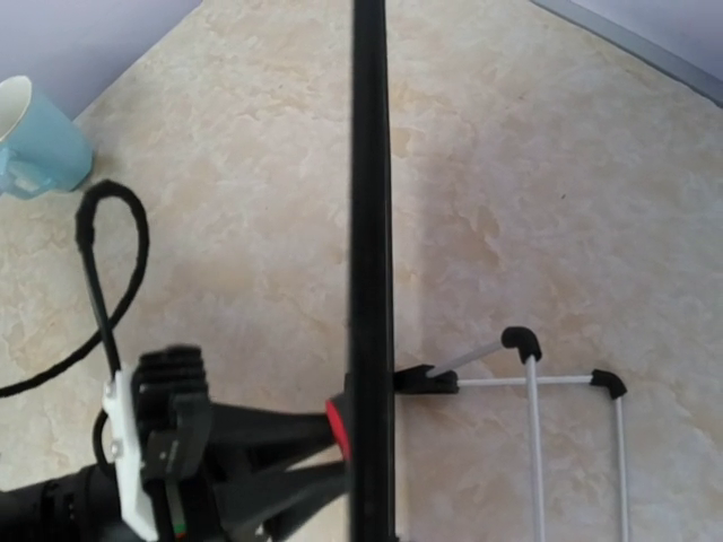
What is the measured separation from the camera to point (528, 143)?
438 millimetres

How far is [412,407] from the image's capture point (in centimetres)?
38.6

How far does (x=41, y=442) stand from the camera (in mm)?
461

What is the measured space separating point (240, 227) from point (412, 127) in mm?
169

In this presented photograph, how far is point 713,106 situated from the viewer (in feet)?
1.33

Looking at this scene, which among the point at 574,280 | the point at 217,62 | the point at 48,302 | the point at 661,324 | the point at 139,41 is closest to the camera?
the point at 661,324

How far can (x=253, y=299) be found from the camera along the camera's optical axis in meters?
0.45

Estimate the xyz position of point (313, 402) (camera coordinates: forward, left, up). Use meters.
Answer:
(0.407, 0.030, -0.094)

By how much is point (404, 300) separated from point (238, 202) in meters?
0.18

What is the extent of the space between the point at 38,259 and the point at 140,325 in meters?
0.17

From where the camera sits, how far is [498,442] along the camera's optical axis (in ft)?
1.19

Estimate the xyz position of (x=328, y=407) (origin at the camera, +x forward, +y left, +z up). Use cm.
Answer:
(27.0, 1.3, -6.5)

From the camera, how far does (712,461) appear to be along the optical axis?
1.040ft

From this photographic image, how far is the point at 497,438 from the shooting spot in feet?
1.19

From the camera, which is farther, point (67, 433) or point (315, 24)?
point (315, 24)

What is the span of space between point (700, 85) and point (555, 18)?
14.1 cm

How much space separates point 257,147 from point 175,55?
7.46 inches

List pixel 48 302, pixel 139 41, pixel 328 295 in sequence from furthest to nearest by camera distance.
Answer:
pixel 139 41
pixel 48 302
pixel 328 295

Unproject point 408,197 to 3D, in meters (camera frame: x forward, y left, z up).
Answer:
(0.449, -0.041, 0.058)

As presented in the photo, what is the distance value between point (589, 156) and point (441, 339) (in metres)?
0.18

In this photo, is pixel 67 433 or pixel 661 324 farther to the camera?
pixel 67 433

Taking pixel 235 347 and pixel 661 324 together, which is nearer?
pixel 661 324

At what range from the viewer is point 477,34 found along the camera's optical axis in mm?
494
